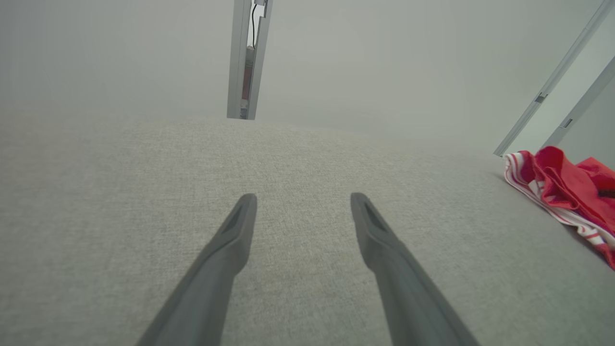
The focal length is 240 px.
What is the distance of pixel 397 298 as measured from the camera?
6.1cm

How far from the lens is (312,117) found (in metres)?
0.631

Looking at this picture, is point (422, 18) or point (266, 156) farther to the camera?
point (422, 18)

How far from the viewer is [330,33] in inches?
20.20

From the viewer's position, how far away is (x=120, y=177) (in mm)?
150

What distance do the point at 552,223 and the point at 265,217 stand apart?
1.044 feet

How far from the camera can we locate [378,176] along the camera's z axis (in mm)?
232

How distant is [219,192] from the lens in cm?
16.0

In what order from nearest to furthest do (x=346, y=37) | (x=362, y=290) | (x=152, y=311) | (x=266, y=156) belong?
(x=152, y=311), (x=362, y=290), (x=266, y=156), (x=346, y=37)

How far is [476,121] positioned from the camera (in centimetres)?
82.3

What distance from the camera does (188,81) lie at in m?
0.485

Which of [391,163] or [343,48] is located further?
[343,48]

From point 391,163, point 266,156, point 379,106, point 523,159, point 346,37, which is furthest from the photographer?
point 379,106

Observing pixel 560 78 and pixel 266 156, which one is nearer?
pixel 266 156

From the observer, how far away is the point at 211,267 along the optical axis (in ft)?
0.220

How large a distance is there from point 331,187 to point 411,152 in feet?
0.605

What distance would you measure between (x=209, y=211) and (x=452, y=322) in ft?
0.431

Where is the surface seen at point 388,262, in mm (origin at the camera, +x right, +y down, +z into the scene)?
(24, 23, 69)

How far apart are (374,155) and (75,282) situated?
26.8 centimetres

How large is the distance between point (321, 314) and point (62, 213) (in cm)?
14.4

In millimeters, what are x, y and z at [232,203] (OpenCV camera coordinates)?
(-49, 12, 155)

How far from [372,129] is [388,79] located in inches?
5.82

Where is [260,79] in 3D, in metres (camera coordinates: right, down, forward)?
(-0.106, -0.238, 0.534)
